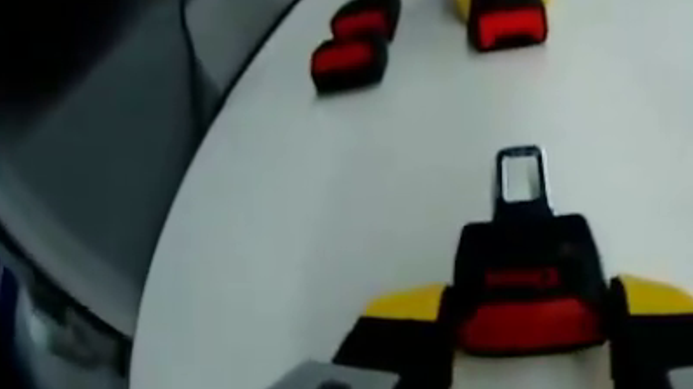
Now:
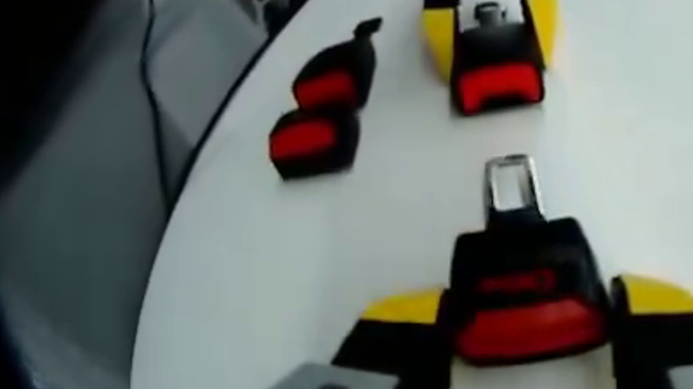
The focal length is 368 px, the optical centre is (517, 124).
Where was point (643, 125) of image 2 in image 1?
[623, 58]
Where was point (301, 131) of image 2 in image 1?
[340, 51]
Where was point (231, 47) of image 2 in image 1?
[264, 0]
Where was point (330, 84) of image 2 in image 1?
[365, 19]
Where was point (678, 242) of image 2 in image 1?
[645, 138]
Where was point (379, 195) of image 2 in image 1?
[404, 102]
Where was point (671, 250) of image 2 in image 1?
[638, 143]
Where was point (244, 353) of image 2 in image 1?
[271, 230]
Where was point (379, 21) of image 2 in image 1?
out of view
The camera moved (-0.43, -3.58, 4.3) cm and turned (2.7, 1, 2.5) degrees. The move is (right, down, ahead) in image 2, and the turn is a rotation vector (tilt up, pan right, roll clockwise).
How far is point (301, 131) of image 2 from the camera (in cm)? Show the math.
Same point in image 1: (340, 51)
Lens distortion: too large to triangulate
Depth by eye ≈ 17.1 cm
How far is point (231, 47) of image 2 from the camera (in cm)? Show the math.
Same point in image 1: (264, 0)
Lens distortion: too large to triangulate
Depth by eye ≈ 31.4 cm
